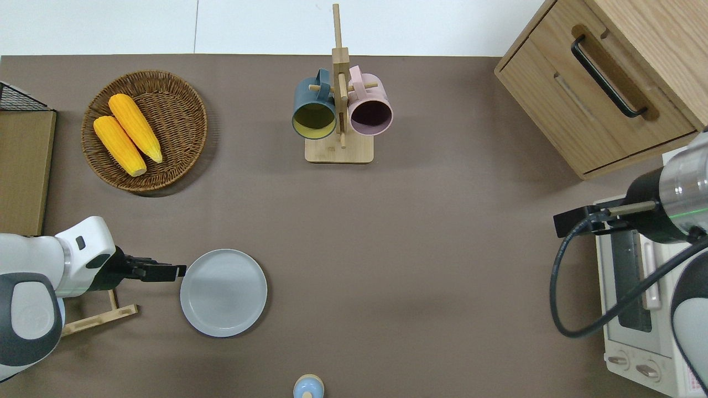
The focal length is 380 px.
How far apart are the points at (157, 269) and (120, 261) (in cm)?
5.5
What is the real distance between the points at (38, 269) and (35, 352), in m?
0.101
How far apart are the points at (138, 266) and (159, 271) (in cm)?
3.4
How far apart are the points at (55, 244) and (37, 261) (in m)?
0.031
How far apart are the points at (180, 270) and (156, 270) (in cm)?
6.5
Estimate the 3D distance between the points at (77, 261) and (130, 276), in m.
0.122
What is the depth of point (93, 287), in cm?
57.1
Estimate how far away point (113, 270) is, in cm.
58.3
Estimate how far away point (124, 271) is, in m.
0.601
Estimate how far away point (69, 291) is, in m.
0.534
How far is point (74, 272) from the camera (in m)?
0.519
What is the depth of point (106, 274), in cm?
57.5
